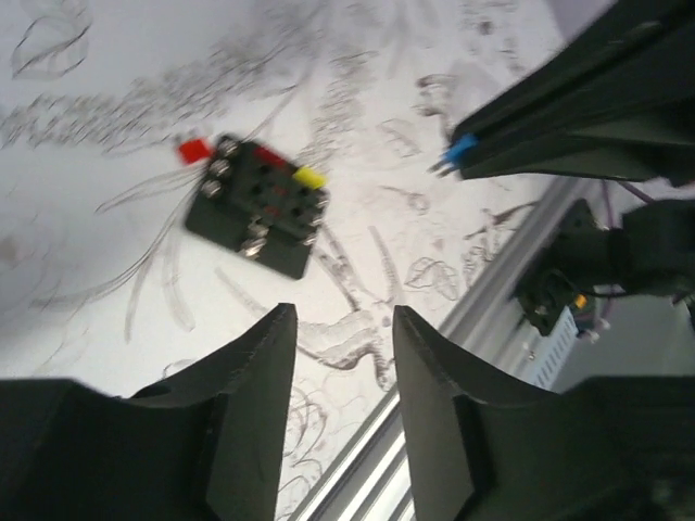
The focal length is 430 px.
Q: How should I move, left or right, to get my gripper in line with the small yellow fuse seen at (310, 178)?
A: left
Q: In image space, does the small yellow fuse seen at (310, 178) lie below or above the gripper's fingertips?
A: above
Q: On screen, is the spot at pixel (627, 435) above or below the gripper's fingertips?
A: below
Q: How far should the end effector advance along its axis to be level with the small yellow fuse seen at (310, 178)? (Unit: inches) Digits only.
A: 5.5
